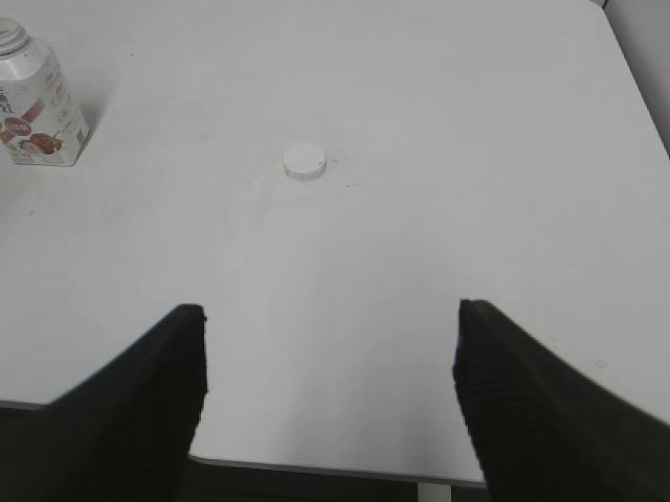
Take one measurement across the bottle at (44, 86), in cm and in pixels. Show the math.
Actual span ≈ 10.4 cm
Edge pixels: (44, 42), (44, 164)
Apparent span = 164 - 42 = 122 px
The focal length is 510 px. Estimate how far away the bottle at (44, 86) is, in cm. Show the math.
Distance from the camera = focal length × actual span / apparent span = 510 × 10.4 / 122 = 43.5 cm
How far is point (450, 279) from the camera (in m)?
0.396
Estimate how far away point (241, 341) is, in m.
0.362
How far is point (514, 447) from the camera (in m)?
0.089
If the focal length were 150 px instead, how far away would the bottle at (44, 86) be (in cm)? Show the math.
Distance from the camera = focal length × actual span / apparent span = 150 × 10.4 / 122 = 12.8 cm
